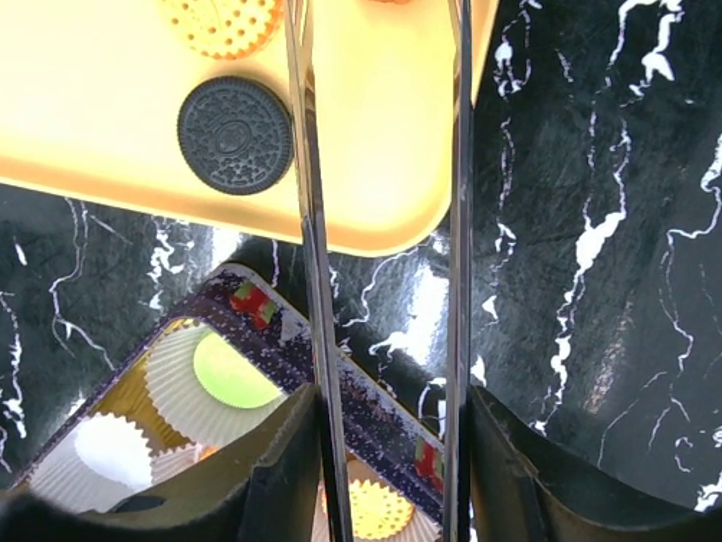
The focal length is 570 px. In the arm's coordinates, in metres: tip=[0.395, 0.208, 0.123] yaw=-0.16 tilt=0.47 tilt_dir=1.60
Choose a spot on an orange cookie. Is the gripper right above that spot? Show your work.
Orange cookie: pixel (225, 13)
Where the gripper would land: (418, 264)
Error right in the picture ≈ -0.069 m
Error up in the picture ≈ 0.099 m
Picture right, in the arm's axes = (cos(yaw), sin(yaw)) = (cos(-0.16), sin(-0.16)) = (0.987, -0.159)
Picture up, in the arm's axes = (-sin(yaw), cos(yaw)) = (0.159, 0.987)
Move = error right × picture right + error up × picture up = -0.069 × (0.987, -0.159) + 0.099 × (0.159, 0.987) = (-0.052, 0.109) m
Goal = tip + move = (0.395, 0.208) + (-0.052, 0.109) = (0.343, 0.317) m
Distance to move = √((-0.052)² + 0.109²) = 0.121 m
Lined up (within 0.02 m)? 0.121 ≥ 0.02, so no
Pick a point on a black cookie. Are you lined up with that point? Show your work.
Black cookie: pixel (235, 122)
Where the gripper would land: (418, 264)
Error right in the picture ≈ -0.070 m
Error up in the picture ≈ 0.062 m
Picture right, in the arm's axes = (cos(yaw), sin(yaw)) = (cos(-0.16), sin(-0.16)) = (0.987, -0.159)
Picture up, in the arm's axes = (-sin(yaw), cos(yaw)) = (0.159, 0.987)
Move = error right × picture right + error up × picture up = -0.070 × (0.987, -0.159) + 0.062 × (0.159, 0.987) = (-0.059, 0.072) m
Goal = tip + move = (0.395, 0.208) + (-0.059, 0.072) = (0.336, 0.280) m
Distance to move = √((-0.059)² + 0.072²) = 0.093 m
Lined up (within 0.02 m)? 0.093 ≥ 0.02, so no
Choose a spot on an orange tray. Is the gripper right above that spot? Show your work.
Orange tray: pixel (65, 72)
Where the gripper would land: (418, 264)
Error right in the picture ≈ -0.143 m
Error up in the picture ≈ 0.080 m
Picture right, in the arm's axes = (cos(yaw), sin(yaw)) = (cos(-0.16), sin(-0.16)) = (0.987, -0.159)
Picture up, in the arm's axes = (-sin(yaw), cos(yaw)) = (0.159, 0.987)
Move = error right × picture right + error up × picture up = -0.143 × (0.987, -0.159) + 0.080 × (0.159, 0.987) = (-0.128, 0.102) m
Goal = tip + move = (0.395, 0.208) + (-0.128, 0.102) = (0.267, 0.310) m
Distance to move = √((-0.128)² + 0.102²) = 0.164 m
Lined up (within 0.02 m)? 0.164 ≥ 0.02, so no
